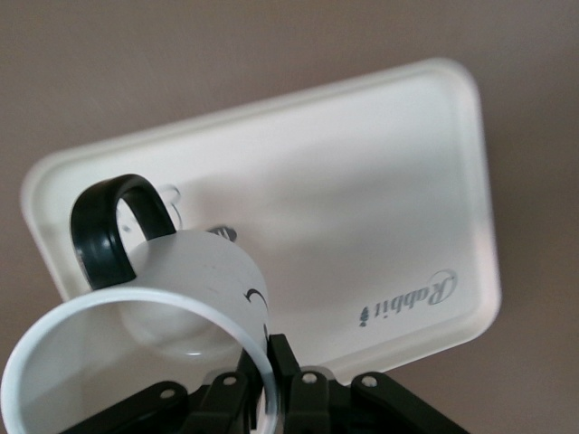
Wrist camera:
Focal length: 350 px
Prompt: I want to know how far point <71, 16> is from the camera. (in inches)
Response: About 8.1 in

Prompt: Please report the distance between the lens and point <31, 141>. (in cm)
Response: About 21.6 cm

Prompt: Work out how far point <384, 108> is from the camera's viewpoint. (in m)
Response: About 0.245 m

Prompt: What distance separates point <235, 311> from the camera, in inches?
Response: About 5.0 in

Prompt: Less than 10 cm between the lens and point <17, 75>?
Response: Nope

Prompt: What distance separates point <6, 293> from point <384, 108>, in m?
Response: About 0.285 m

